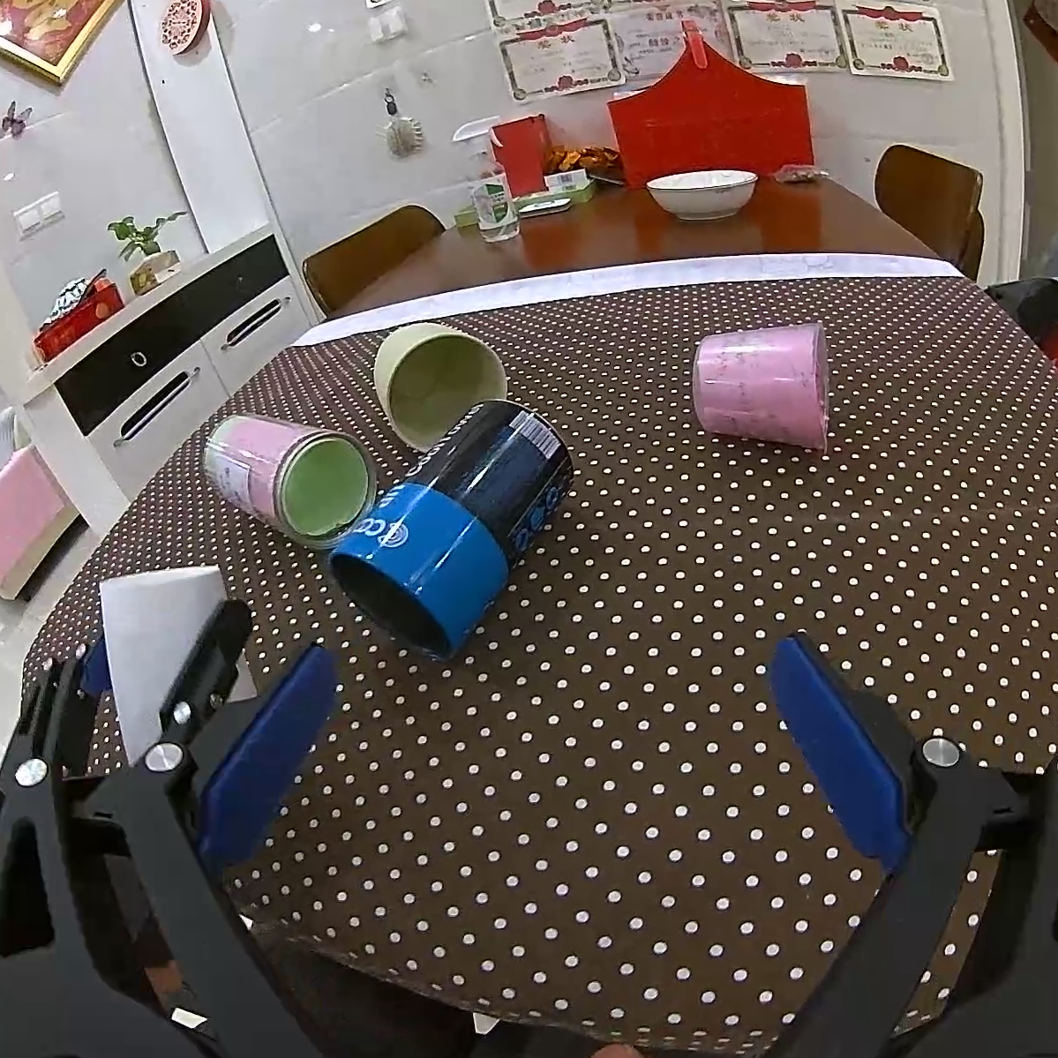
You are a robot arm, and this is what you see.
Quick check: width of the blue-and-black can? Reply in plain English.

The real width of the blue-and-black can is roughly 57 mm.

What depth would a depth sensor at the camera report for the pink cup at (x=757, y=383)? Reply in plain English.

The estimated depth of the pink cup at (x=757, y=383) from the camera is 257 mm.

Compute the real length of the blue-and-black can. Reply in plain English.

Based on the photo, the length of the blue-and-black can is estimated at 122 mm.

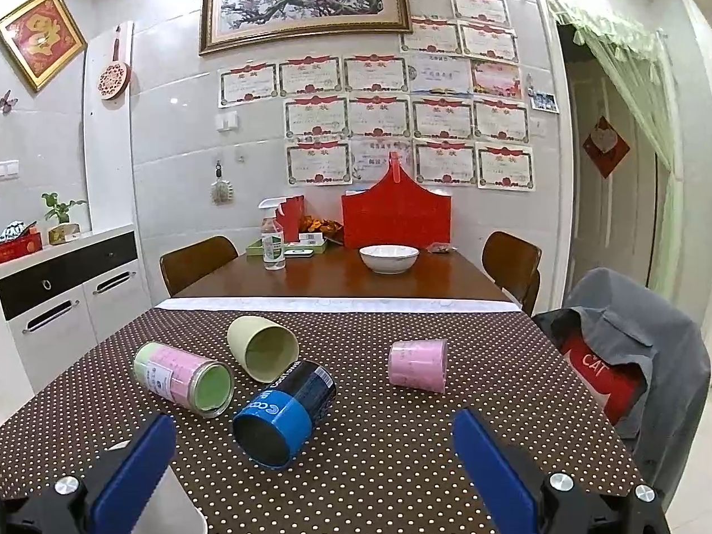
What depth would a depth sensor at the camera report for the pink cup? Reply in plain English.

The estimated depth of the pink cup from the camera is 398 mm.

